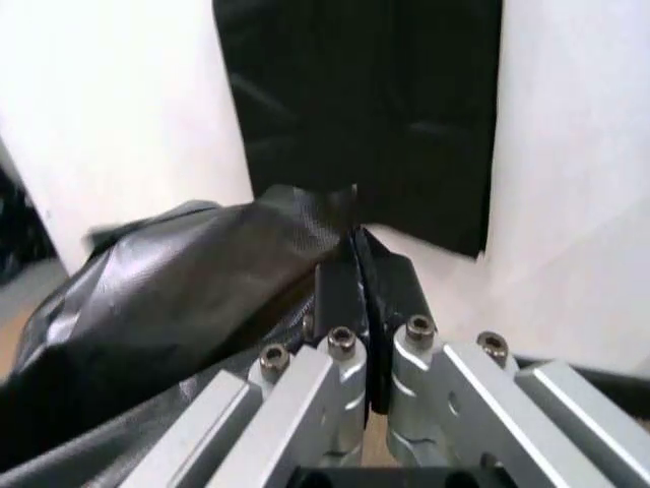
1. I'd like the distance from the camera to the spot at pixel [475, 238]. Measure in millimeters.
around 375 millimeters
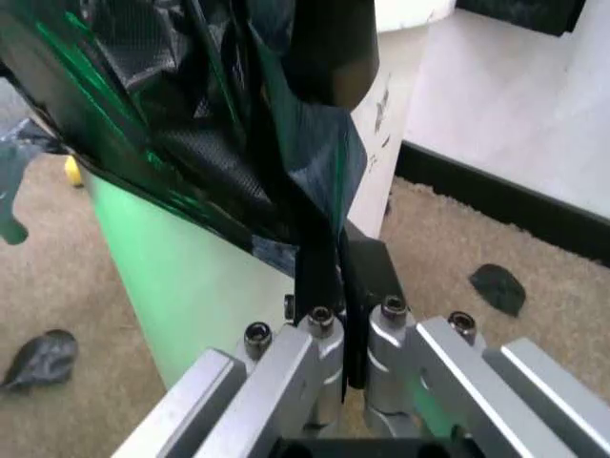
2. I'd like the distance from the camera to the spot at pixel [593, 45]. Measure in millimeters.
around 354 millimeters
